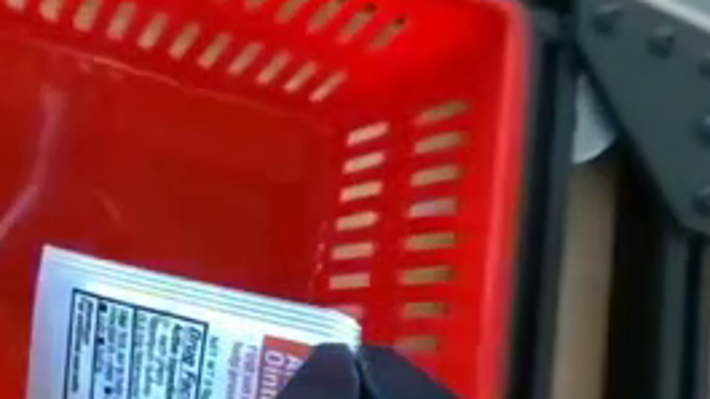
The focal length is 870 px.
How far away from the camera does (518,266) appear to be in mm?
220

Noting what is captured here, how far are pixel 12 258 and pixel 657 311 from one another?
159 millimetres

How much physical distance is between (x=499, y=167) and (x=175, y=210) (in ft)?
0.226

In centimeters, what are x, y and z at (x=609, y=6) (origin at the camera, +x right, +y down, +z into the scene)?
(6.5, -5.0, 23.3)

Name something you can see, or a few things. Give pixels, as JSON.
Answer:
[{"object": "white packet", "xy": [170, 373]}]

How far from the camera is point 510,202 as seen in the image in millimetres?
163

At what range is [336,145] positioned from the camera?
8.03 inches

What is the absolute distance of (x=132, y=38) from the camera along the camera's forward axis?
7.02 inches

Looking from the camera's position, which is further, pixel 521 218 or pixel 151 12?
pixel 521 218

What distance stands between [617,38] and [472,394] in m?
0.120

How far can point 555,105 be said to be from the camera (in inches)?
8.93

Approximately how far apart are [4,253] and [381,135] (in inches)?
3.30

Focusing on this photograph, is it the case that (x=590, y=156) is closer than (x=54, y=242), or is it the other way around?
(x=54, y=242)

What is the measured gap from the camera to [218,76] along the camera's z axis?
0.623ft

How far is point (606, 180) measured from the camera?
243 millimetres

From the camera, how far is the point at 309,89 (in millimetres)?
195

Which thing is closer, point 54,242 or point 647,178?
point 54,242

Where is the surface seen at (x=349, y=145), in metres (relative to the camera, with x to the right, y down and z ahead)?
(-0.002, -0.012, 0.201)
